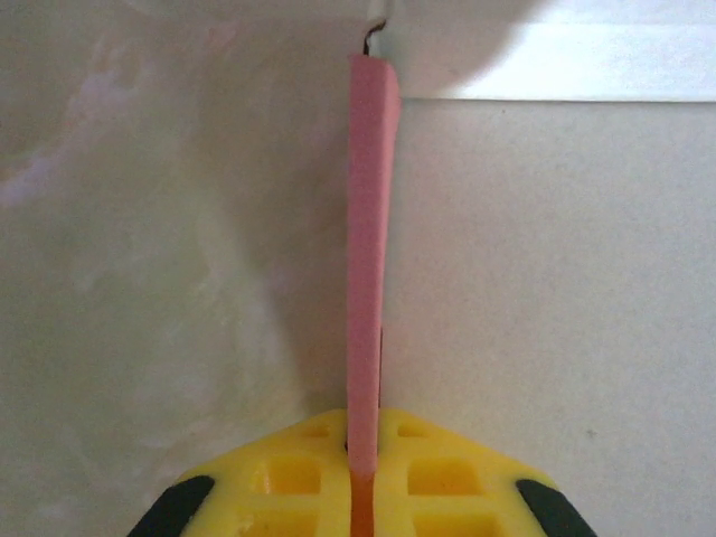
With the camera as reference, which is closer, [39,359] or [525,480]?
[525,480]

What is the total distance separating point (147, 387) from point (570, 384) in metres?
0.09

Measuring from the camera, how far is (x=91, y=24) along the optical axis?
82 mm

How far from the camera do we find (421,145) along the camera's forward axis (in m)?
0.08

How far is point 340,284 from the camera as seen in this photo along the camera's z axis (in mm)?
90

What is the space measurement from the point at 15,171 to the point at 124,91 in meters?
0.03

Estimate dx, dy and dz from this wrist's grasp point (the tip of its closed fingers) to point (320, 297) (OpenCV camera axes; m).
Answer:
(-0.009, -0.024, -0.005)

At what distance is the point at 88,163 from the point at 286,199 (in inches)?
1.57

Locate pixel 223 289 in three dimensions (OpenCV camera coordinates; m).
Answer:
(-0.028, 0.004, 0.090)

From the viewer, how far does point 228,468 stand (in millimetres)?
66

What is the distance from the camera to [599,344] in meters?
0.09

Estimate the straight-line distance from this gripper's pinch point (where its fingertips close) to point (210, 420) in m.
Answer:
0.03

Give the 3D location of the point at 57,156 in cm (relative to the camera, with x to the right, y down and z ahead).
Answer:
(-6.0, -2.2, 8.6)

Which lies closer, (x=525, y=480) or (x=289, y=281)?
(x=525, y=480)

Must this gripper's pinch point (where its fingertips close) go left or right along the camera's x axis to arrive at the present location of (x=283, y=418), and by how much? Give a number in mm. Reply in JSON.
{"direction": "left", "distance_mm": 17}

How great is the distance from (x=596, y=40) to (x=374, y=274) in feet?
0.20

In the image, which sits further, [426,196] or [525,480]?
[426,196]

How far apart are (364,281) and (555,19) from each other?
6.0 centimetres

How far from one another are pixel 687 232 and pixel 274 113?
0.08 m

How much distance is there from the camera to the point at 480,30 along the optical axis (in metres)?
0.08

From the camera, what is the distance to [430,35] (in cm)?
8.0

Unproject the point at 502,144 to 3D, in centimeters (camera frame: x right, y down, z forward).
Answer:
(2.8, -2.4, 8.4)

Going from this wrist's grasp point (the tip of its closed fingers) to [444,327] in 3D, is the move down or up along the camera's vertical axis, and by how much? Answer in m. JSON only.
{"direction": "up", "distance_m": 0.018}

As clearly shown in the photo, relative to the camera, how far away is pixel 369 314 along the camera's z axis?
6.5 centimetres

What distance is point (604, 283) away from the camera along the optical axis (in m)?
0.09
